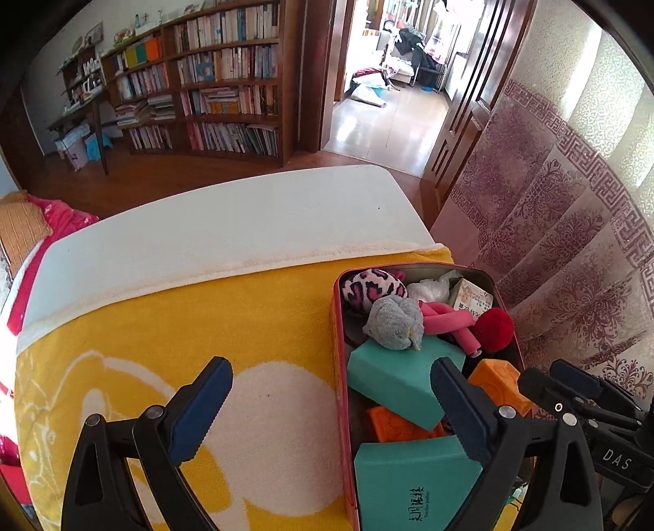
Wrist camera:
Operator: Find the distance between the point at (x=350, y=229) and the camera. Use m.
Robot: 0.337
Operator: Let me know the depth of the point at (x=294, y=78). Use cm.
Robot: 101.8
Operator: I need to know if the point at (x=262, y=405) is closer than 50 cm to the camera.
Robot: Yes.
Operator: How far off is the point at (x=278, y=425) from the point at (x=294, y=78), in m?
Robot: 1.522
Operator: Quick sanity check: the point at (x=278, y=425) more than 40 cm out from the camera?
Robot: No.
